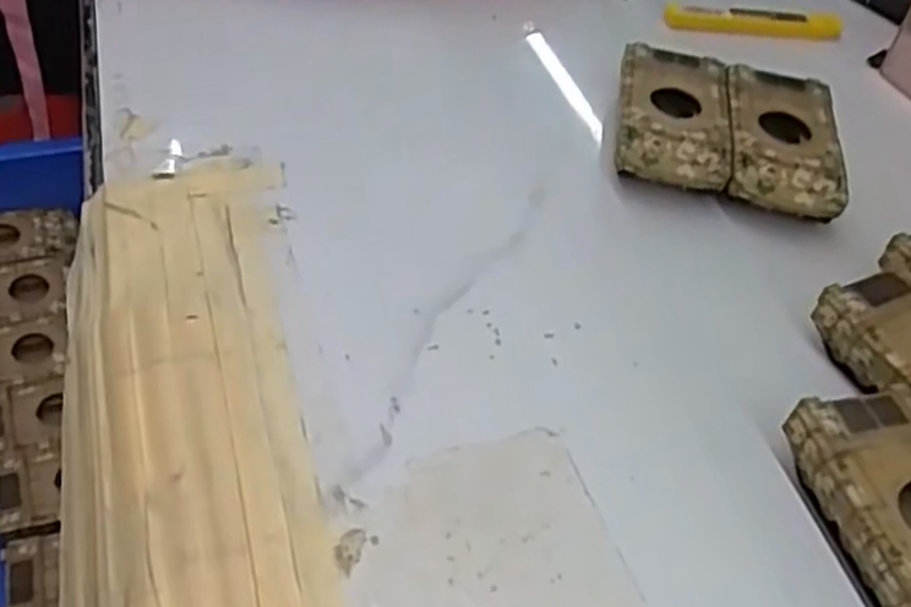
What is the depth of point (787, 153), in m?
0.411
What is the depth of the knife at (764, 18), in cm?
52.5
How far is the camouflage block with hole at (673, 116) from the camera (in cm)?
43.0
